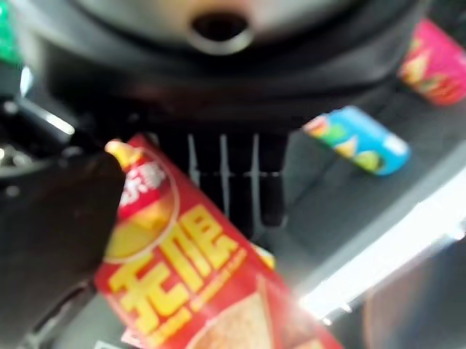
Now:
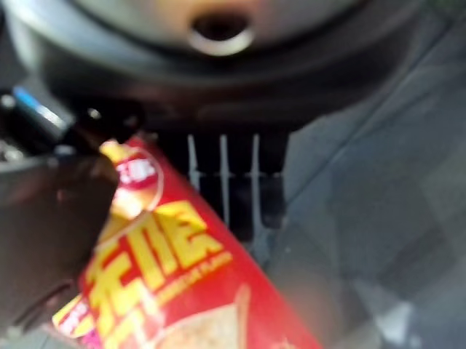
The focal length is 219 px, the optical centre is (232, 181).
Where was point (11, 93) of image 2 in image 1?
on the gripper
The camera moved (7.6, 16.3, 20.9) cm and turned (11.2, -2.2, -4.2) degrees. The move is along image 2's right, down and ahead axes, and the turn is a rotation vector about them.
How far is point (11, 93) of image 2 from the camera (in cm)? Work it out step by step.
Match in image 1: it moves with the camera, so can't triangulate
Depth ≈ 5.6 cm
